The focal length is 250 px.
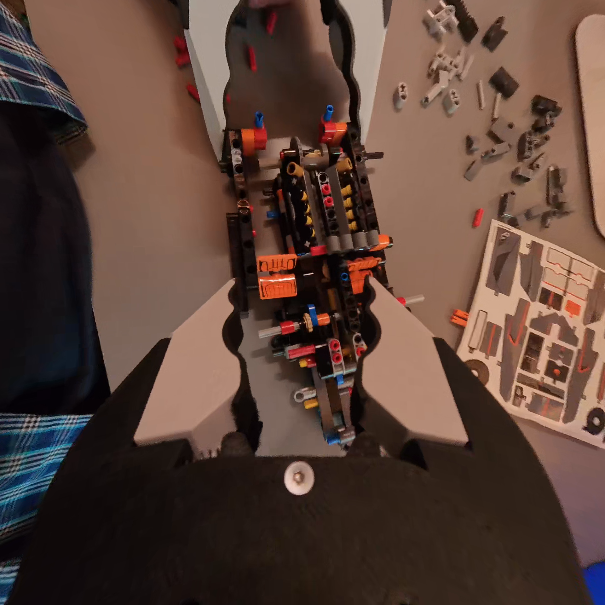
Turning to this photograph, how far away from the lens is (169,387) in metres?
0.071

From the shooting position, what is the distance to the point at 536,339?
0.212m

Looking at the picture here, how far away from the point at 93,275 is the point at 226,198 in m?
0.102

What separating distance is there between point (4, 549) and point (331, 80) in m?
0.364

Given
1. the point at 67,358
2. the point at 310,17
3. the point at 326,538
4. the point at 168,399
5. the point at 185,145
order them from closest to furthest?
the point at 326,538, the point at 168,399, the point at 67,358, the point at 185,145, the point at 310,17

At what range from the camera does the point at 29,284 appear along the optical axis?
0.139 m

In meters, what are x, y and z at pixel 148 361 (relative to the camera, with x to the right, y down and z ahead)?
(-0.048, 0.019, 0.079)

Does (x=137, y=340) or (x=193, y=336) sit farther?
(x=137, y=340)

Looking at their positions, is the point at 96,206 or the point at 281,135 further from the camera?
the point at 281,135

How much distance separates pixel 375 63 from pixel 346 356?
184mm

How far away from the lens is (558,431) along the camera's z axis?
0.714 feet

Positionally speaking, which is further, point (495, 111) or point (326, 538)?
point (495, 111)

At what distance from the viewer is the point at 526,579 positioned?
0.126 ft

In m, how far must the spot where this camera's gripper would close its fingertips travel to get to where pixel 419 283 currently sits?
0.109

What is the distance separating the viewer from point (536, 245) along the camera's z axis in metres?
0.220

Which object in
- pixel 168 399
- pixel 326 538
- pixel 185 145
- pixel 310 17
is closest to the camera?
pixel 326 538

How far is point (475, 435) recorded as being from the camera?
0.061 m

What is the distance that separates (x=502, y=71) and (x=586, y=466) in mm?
351

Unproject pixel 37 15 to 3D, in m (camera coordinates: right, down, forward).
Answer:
(-0.177, -0.193, 0.170)

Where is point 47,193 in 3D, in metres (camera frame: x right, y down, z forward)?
(-0.153, -0.065, 0.152)

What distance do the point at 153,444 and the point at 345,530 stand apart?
45mm

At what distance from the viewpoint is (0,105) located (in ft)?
0.437

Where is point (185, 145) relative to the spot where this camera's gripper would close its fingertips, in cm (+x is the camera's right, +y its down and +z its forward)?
(-8.5, -9.8, 3.0)

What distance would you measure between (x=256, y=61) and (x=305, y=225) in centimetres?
14.5

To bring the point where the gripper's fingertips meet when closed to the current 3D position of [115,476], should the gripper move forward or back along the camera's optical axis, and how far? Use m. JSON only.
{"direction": "back", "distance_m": 0.100}

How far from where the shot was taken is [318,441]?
0.185 metres

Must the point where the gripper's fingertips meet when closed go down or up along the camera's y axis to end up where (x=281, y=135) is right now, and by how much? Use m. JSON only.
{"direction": "up", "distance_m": 0.113}
